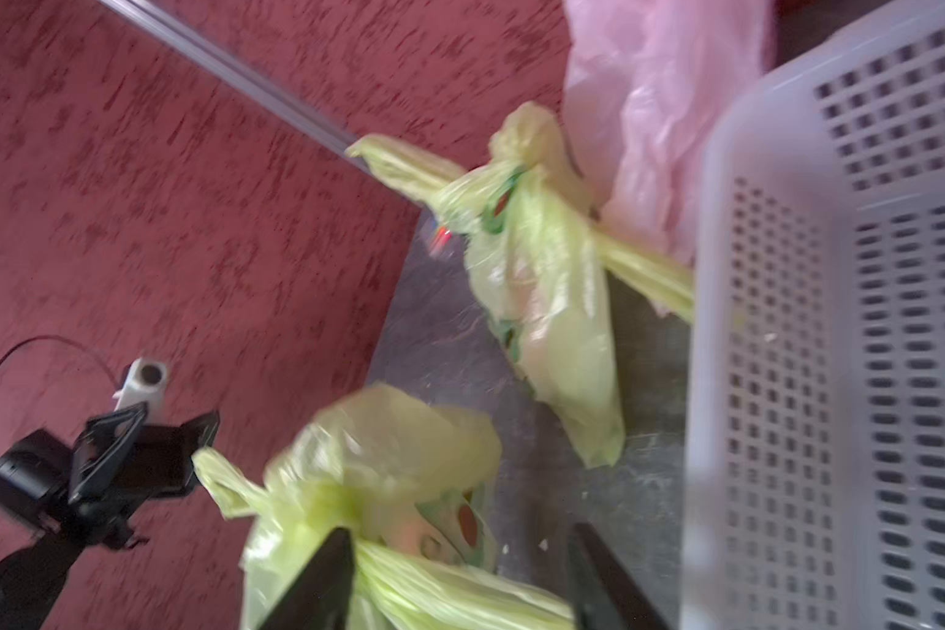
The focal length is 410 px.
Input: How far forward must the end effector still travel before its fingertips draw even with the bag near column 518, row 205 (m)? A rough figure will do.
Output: 0.21 m
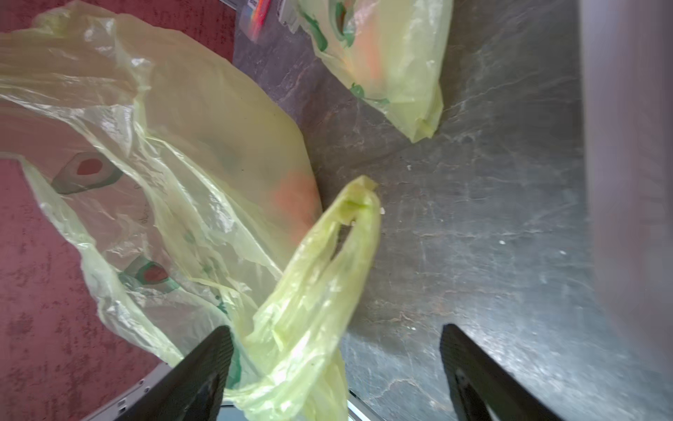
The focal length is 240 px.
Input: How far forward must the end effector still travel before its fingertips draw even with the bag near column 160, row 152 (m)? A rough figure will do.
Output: 0.12 m
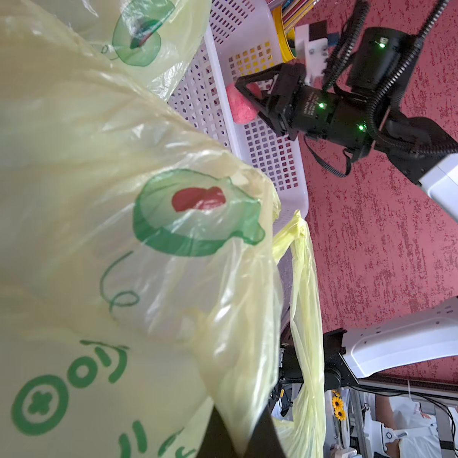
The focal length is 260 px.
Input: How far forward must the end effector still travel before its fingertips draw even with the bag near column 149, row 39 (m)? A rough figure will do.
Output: 0.12 m
